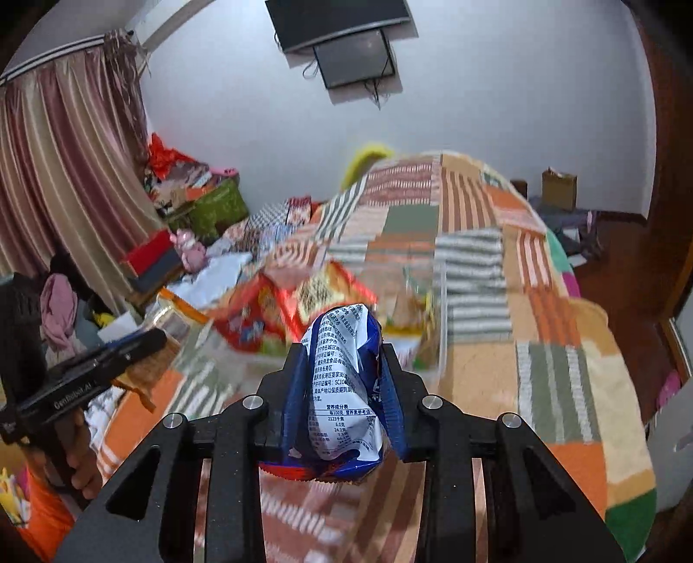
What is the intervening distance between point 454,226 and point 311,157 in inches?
53.86

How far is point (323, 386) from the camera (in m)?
0.095

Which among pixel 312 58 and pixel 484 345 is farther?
pixel 312 58

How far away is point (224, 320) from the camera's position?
0.956ft

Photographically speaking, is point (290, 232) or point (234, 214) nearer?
point (290, 232)

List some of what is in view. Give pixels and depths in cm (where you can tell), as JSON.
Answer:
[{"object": "crinkly blue-and-white bag", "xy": [341, 389], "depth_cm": 9.2}, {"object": "clear plastic box", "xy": [433, 346]}]

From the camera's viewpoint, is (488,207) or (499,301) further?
(488,207)

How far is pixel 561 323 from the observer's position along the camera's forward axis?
0.815 ft

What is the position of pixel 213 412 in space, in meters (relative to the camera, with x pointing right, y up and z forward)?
(-0.159, -0.159, 0.287)

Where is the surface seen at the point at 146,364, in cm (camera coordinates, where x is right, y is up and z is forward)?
(-15.5, -6.2, 16.8)

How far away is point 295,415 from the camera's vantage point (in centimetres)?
7.7

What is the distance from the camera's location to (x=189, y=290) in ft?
2.885

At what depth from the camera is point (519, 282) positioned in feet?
1.178

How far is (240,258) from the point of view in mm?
985

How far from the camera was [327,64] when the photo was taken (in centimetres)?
106.9

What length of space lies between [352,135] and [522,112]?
1.039 m

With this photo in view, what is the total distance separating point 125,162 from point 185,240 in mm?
1111

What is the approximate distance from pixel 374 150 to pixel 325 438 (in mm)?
1623
